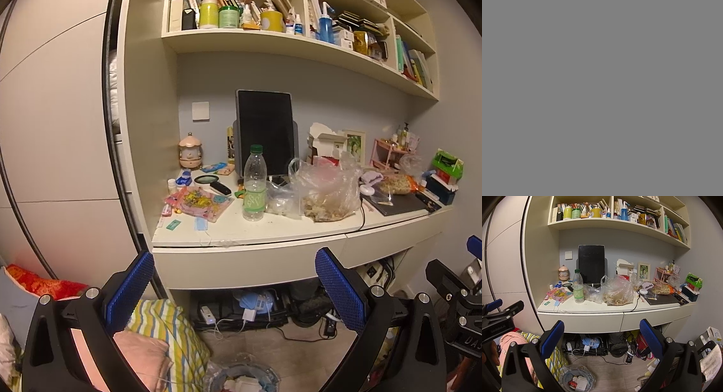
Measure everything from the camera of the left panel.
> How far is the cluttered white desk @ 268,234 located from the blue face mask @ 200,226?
Best guess: 19.3cm.
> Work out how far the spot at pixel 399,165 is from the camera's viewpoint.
It's 99.8cm away.
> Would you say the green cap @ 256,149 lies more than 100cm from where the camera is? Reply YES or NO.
NO
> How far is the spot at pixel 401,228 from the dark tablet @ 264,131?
67.1cm
